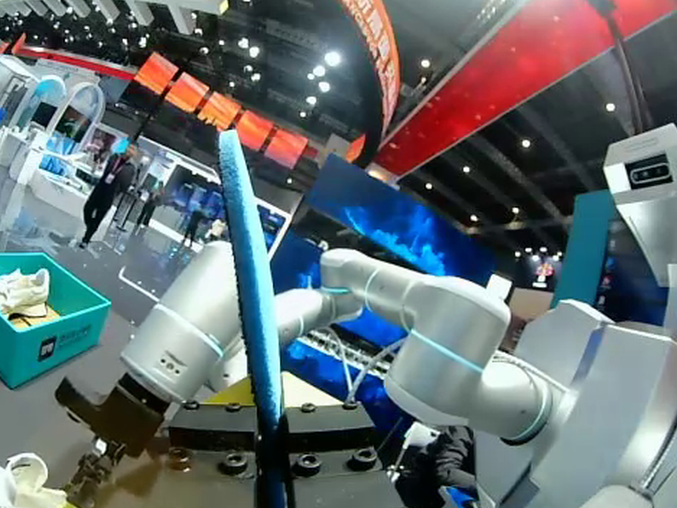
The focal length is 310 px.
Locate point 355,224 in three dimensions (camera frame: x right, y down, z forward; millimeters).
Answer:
(137, -230, 2384)

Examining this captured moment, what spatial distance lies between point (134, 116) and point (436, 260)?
7019 mm

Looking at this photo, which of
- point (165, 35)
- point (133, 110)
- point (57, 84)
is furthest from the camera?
point (133, 110)

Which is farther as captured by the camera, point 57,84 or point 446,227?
point 57,84

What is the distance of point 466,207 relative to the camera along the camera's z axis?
7575mm

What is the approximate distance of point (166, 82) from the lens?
551.2cm

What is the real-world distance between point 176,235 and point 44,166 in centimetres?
332.5

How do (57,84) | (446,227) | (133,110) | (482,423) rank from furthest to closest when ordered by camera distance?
1. (133,110)
2. (57,84)
3. (446,227)
4. (482,423)

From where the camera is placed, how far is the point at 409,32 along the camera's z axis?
392.2 cm

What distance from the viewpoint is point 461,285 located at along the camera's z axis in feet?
1.19

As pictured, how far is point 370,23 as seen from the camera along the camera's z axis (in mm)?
3288

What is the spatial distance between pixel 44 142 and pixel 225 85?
441.6 centimetres

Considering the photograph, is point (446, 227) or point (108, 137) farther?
point (108, 137)

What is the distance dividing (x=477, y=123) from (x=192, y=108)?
5.96 metres

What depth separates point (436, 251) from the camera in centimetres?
249.7

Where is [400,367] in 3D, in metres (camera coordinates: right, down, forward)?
(0.083, 0.142, 0.367)

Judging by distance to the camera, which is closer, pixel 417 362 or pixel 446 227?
pixel 417 362

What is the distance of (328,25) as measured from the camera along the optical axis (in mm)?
3961

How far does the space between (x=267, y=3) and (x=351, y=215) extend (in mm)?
4369

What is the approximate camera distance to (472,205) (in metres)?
7.46

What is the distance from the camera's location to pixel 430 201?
7.49 meters

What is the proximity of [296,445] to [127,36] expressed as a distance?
8.31 m

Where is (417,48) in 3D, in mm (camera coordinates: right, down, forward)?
(1482, -3397, 4161)
